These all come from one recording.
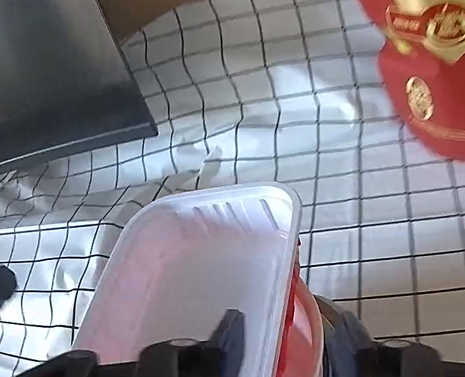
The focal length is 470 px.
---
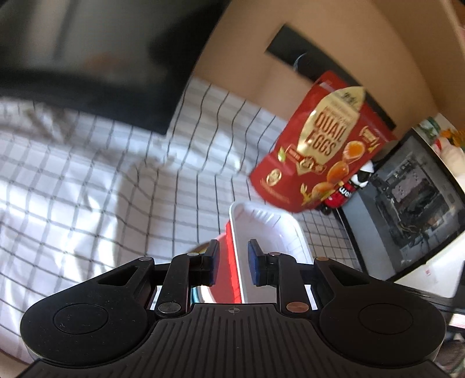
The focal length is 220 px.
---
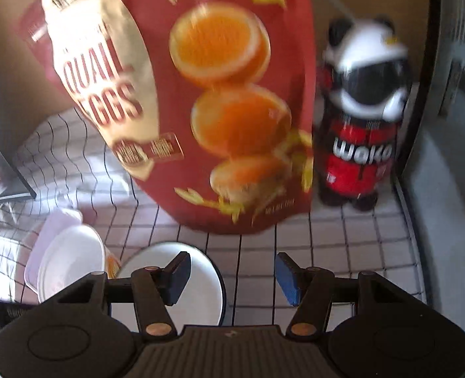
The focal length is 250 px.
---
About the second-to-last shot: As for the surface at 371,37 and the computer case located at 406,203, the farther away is the computer case located at 406,203.
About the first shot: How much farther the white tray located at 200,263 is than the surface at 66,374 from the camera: 21 centimeters.
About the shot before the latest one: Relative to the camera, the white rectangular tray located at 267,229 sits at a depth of 31 centimeters.
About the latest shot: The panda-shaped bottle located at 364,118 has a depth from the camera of 19 centimeters.
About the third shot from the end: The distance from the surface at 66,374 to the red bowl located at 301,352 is 15 centimeters.
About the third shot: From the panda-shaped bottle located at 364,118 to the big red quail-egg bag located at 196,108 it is 15 centimeters.
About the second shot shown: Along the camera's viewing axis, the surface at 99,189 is 31 centimeters out.
